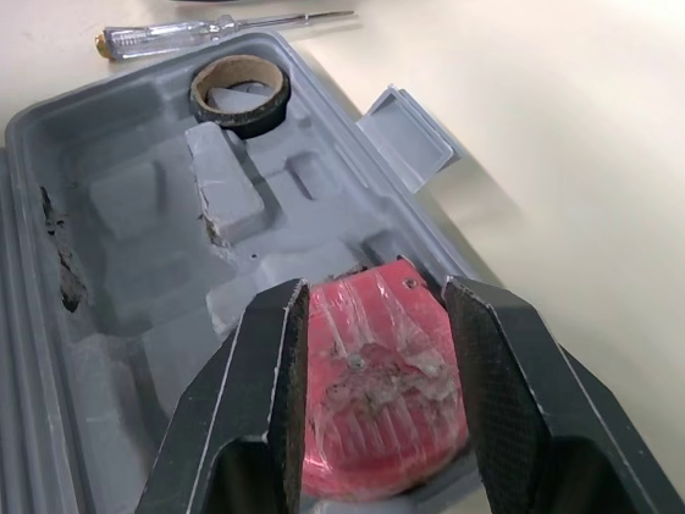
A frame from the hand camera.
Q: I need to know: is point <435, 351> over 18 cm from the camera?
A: No.
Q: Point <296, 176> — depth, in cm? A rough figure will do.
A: 18 cm.
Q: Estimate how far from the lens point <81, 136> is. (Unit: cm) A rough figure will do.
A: 20 cm.
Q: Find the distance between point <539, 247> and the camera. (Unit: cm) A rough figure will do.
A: 16 cm.
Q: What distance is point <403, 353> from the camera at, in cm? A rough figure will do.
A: 12 cm.
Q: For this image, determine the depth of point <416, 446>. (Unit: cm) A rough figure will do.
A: 11 cm.
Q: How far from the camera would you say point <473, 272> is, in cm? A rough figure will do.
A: 14 cm.
